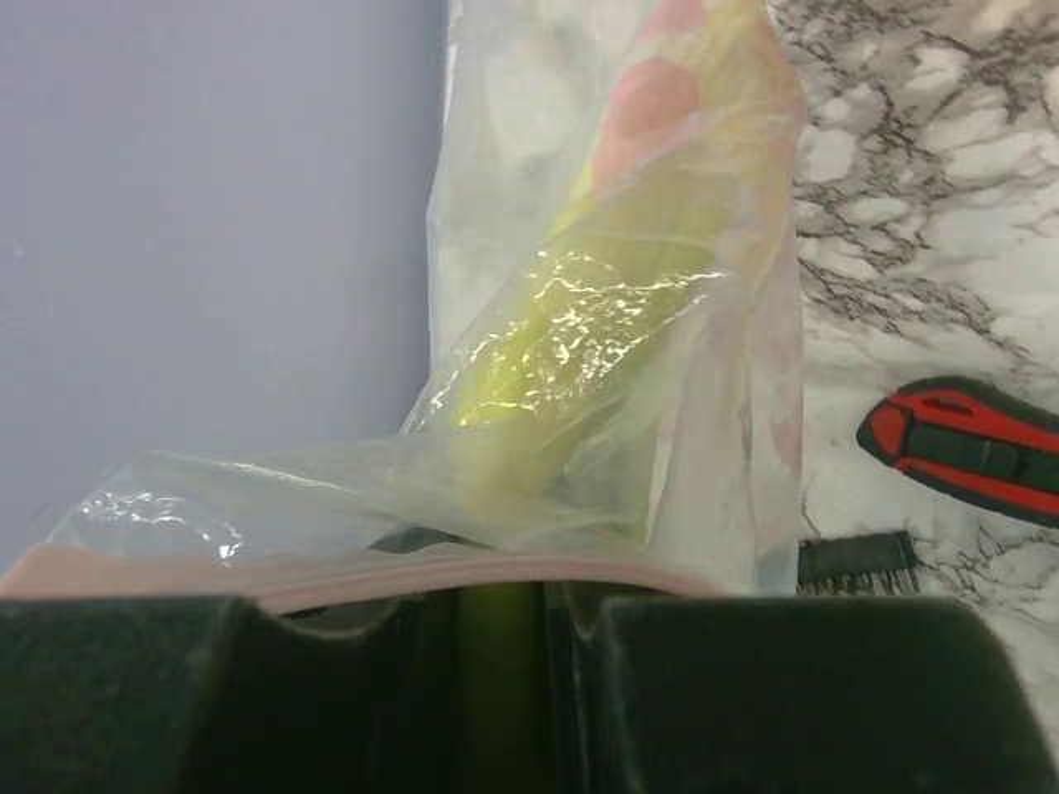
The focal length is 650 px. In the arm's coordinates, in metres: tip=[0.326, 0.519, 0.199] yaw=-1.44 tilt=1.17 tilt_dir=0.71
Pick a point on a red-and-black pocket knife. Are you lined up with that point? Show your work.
Red-and-black pocket knife: pixel (962, 437)
Where the gripper would land if lowered straight down: (866, 448)
Gap right in the picture ≈ 0.040 m
Gap up in the picture ≈ 0.006 m
Picture right, in the arm's axes = (cos(yaw), sin(yaw)) = (cos(-1.44), sin(-1.44)) = (0.130, -0.991)
Picture up, in the arm's axes = (-sin(yaw), cos(yaw)) = (0.991, 0.130)
Move = gap right × picture right + gap up × picture up = 0.040 × (0.130, -0.991) + 0.006 × (0.991, 0.130) = (0.011, -0.039) m
Target = tip + move = (0.326, 0.519) + (0.011, -0.039) = (0.337, 0.480) m
Length of the move = √(0.011² + (-0.039)²) = 0.041 m
Lined up (within 0.02 m)? 0.041 ≥ 0.02, so no
